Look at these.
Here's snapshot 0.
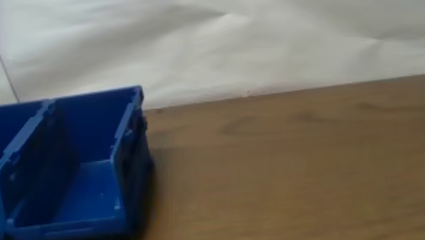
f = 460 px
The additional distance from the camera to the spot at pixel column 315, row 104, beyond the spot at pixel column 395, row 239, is 23.5 cm.
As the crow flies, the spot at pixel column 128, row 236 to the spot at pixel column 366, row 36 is 38.4 cm.
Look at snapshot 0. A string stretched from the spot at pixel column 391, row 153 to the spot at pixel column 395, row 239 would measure 13.1 cm.
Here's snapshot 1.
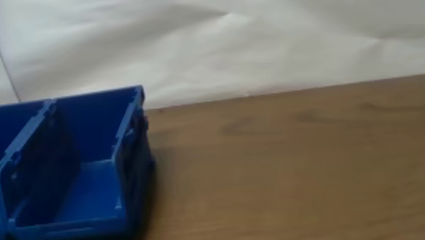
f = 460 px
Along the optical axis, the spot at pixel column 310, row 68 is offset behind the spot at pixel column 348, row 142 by 11.6 cm.
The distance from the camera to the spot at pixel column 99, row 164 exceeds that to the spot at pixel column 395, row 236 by 15.9 cm.
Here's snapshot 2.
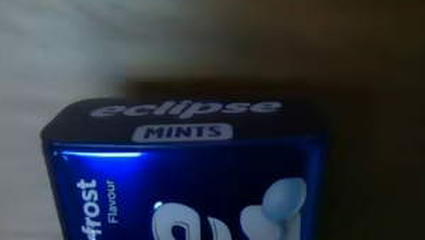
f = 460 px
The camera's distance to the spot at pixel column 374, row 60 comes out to 9.1 cm.
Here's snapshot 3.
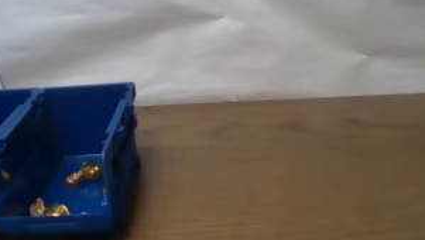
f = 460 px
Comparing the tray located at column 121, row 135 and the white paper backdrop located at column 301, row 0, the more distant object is the white paper backdrop.
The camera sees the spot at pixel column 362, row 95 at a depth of 62.2 cm.
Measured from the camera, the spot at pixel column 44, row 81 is 60.1 cm away.
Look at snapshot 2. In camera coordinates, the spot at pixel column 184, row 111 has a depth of 7.2 cm.
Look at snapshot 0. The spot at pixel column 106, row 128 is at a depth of 49.6 cm.
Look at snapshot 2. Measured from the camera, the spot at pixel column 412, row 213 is 10.2 cm away.
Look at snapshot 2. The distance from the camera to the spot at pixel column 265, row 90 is 9.3 cm.
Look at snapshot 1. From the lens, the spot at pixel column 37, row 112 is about 49.0 cm away.
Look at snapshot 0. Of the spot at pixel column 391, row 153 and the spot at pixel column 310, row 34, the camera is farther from the spot at pixel column 310, row 34.
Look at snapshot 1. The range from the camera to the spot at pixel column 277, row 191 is 42.0 cm.
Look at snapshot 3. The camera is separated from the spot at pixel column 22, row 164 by 40.5 cm.
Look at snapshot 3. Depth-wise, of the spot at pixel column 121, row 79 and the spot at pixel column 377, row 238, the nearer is the spot at pixel column 377, row 238.
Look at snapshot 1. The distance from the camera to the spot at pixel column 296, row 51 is 58.7 cm.
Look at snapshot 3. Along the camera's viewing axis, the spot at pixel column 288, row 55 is 59.1 cm out.
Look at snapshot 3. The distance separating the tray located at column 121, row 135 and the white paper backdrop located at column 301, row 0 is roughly 29.1 cm.
